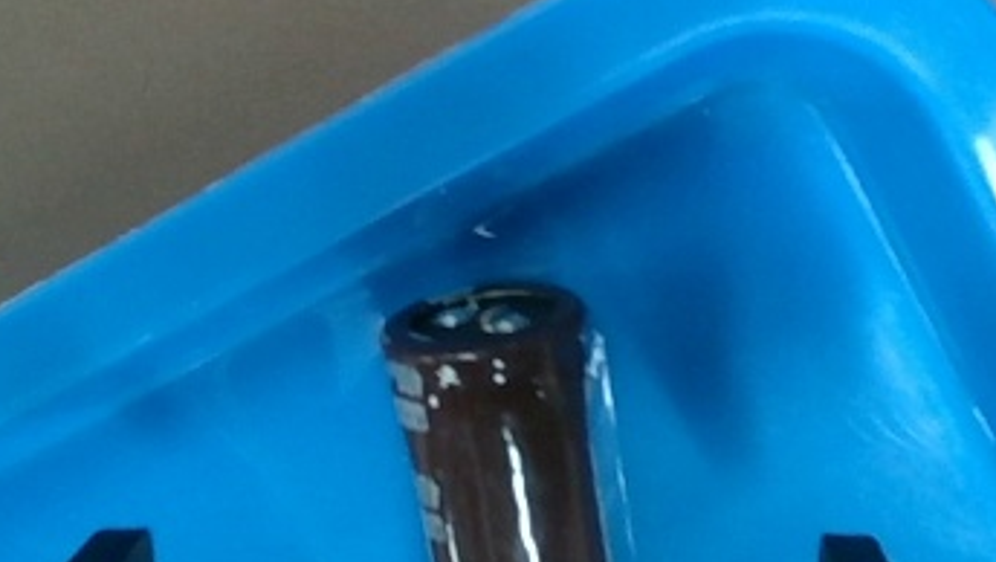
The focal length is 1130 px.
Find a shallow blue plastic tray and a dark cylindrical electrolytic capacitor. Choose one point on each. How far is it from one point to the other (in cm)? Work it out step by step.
Shallow blue plastic tray: pixel (774, 140), depth ~ 16.6 cm
Dark cylindrical electrolytic capacitor: pixel (484, 363), depth ~ 14.9 cm
Gap in the image plane ~ 5.1 cm
Depth gap = 16.6 - 14.9 = 1.7 cm
Distance = sqrt(gap in the image plane**2 + depth gap**2) = sqrt(5.1**2 + 1.7**2) = 5.4 cm
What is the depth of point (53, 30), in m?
0.175
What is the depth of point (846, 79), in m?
0.148
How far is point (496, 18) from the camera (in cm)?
16.8
